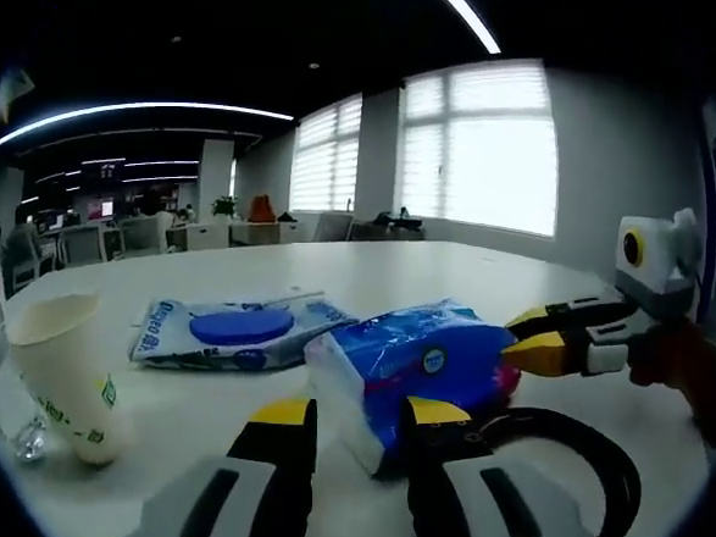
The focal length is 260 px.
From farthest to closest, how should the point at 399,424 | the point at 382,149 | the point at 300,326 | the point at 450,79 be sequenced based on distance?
the point at 382,149, the point at 450,79, the point at 300,326, the point at 399,424

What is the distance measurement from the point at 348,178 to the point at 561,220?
102.05 inches

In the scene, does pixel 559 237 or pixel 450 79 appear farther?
pixel 450 79

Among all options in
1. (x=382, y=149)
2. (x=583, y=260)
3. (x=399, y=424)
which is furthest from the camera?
(x=382, y=149)

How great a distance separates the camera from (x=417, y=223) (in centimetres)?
235.7

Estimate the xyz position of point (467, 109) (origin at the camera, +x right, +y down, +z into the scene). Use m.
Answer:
(1.075, -1.604, 2.053)

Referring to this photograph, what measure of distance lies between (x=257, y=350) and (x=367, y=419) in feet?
0.370

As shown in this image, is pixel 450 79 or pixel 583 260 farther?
pixel 450 79

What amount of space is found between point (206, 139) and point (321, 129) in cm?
252.3

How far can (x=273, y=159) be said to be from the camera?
4617 millimetres

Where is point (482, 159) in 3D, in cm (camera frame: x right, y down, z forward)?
(113.3, -101.8, 203.1)

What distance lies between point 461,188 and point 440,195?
0.769 ft

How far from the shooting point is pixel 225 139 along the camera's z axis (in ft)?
14.306

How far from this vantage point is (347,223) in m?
2.579

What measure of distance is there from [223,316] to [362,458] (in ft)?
0.666

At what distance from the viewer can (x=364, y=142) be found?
2.980 meters

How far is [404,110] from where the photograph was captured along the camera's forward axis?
8.469ft

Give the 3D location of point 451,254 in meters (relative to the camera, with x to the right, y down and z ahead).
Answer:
(0.405, -0.063, 1.066)

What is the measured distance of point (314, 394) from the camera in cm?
16.8

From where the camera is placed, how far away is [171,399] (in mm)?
131

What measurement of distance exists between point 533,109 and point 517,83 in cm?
33.1

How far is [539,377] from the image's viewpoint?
191mm

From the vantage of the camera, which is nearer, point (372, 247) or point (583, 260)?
point (372, 247)
